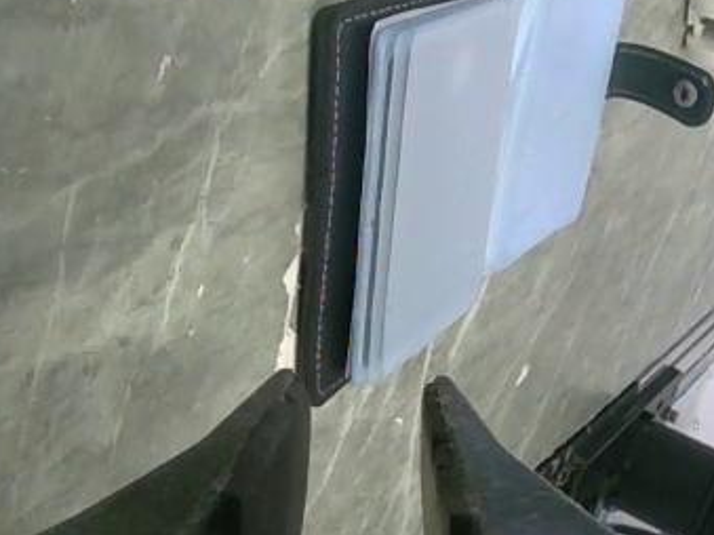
Prompt: Depth of the point at (62, 110) from the viewer?
[A] 4.0 inches [B] 8.6 inches [C] 5.9 inches
Response: [C]

Prompt: If I'm looking through this camera, how far away is the point at (683, 331)?
[A] 25.7 inches [B] 43.2 inches
Response: [A]

Prompt: Can you see whether the point at (283, 344) or the point at (561, 500) is farther from the camera?
[A] the point at (283, 344) [B] the point at (561, 500)
Response: [A]

Prompt: Along the viewing direction, how far away is the point at (76, 104)?
[A] 5.9 inches [B] 3.4 inches
Response: [A]

Prompt: If you measured straight from the point at (683, 331) to the point at (561, 500) with a ruler, what would you get?
[A] 13.5 inches [B] 23.7 inches [C] 7.7 inches [D] 4.4 inches
Response: [B]

Prompt: What's the distance to the point at (569, 293) from the camera position?
[A] 15.8 inches [B] 3.5 inches [C] 7.4 inches
Response: [A]

Prompt: What's the distance to the point at (411, 384) from the camera position?
[A] 11.7 inches [B] 1.6 inches [C] 3.1 inches [D] 6.0 inches
Response: [A]

